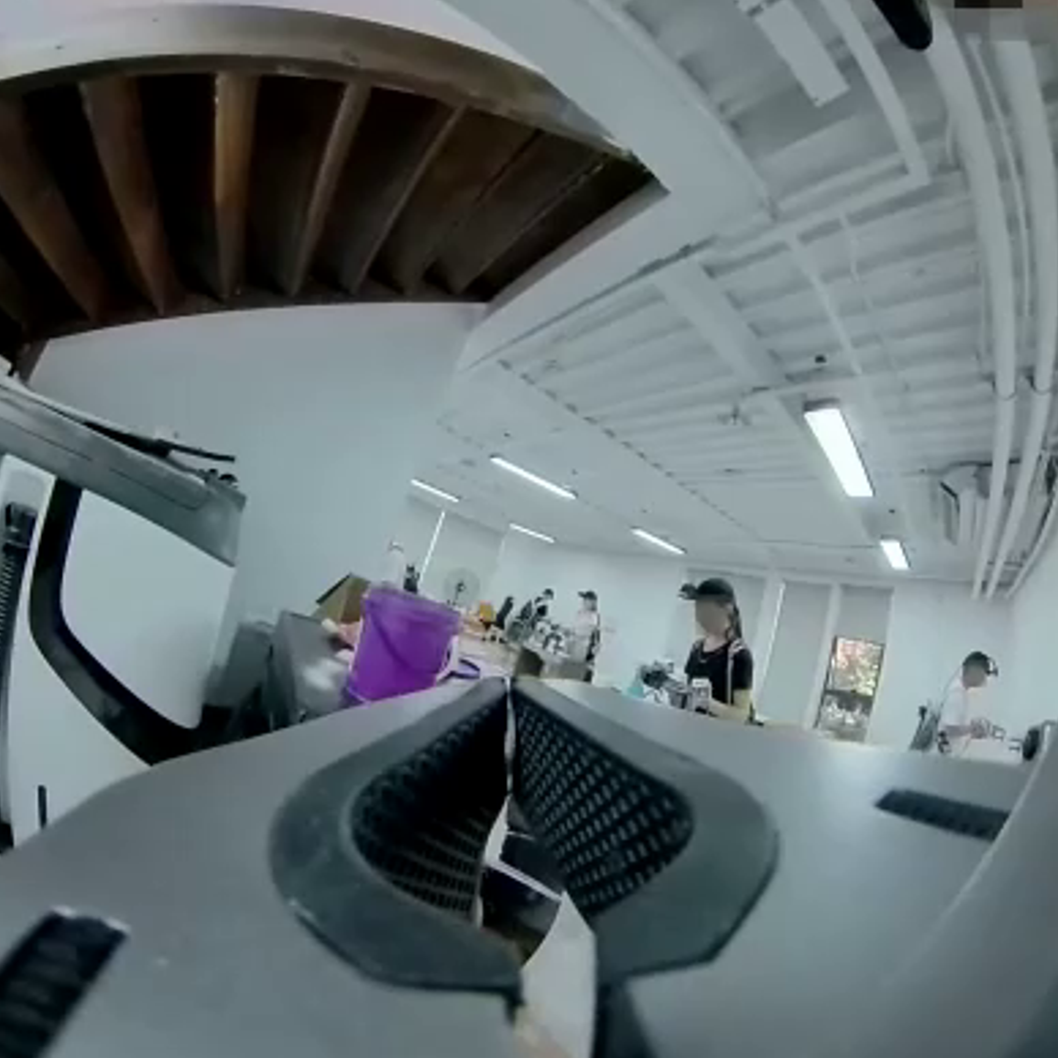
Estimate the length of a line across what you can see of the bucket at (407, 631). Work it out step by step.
Physical size ≈ 14.7 cm
Edges: (358, 640), (452, 659)
Apparent size = √((452 - 358)² + (659 - 640)²) = 96 px
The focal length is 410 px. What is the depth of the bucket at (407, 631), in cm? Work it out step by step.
Distance from the camera = focal length · physical size / apparent size = 410 · 14.7 / 96 = 62.8 cm
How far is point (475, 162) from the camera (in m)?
1.12
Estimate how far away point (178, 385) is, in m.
1.42
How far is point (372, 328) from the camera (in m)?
1.89
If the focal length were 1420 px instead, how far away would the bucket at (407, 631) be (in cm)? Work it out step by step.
Distance from the camera = focal length · physical size / apparent size = 1420 · 14.7 / 96 = 217.4 cm
